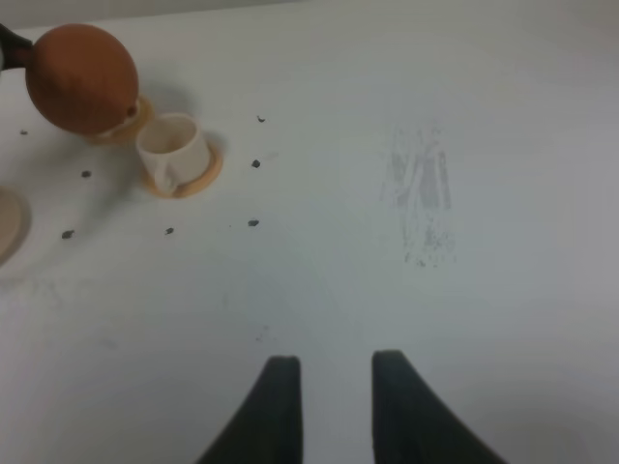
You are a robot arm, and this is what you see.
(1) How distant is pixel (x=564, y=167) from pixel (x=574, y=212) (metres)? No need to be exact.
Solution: 0.05 metres
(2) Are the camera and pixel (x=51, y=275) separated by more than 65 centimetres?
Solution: no
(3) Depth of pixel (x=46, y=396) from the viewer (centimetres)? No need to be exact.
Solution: 41 centimetres
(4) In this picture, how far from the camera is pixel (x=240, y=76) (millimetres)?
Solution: 626 millimetres
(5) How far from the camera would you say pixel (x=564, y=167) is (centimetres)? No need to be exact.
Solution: 49 centimetres
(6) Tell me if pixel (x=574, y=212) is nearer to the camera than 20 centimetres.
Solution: no
